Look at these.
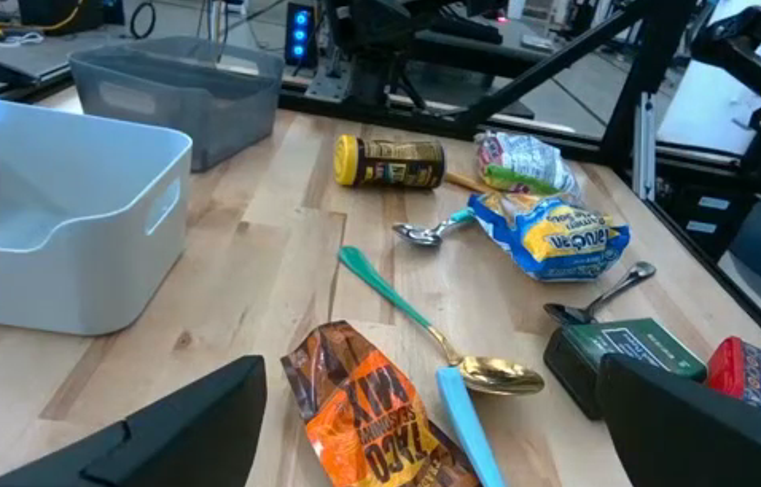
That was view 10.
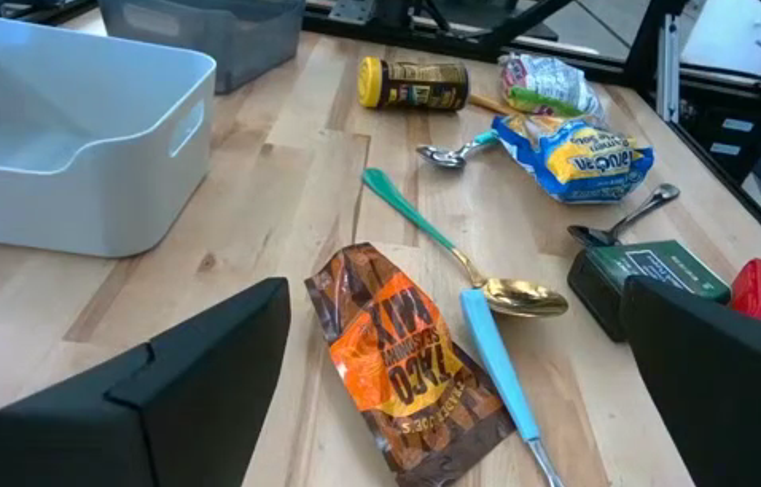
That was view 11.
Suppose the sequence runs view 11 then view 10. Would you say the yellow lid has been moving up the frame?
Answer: no
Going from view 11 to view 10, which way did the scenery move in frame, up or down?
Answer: down
